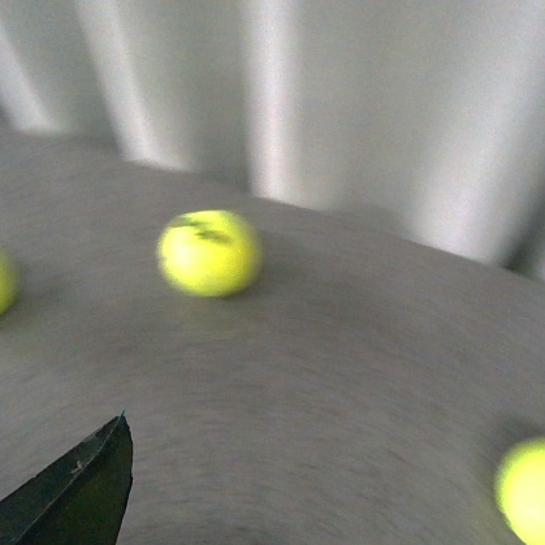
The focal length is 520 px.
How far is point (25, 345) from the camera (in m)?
0.406
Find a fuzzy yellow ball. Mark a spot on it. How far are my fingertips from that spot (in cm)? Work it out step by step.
Where the fingertips would meet: pixel (339, 434), depth ≈ 10.0 cm
Fuzzy yellow ball: pixel (210, 247), depth ≈ 38.3 cm
Forward = object depth - fingertip depth = 38.3 - 10.0 = 28.3 cm
Right of the fingertips ≈ -7.3 cm
Down from the fingertips ≈ -7.5 cm
Total distance = √(forward² + right² + down²) = √(28.3² + (-7.3)² + (-7.5)²) = 30.2 cm
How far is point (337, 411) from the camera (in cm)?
37.4
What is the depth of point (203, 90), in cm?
46.0
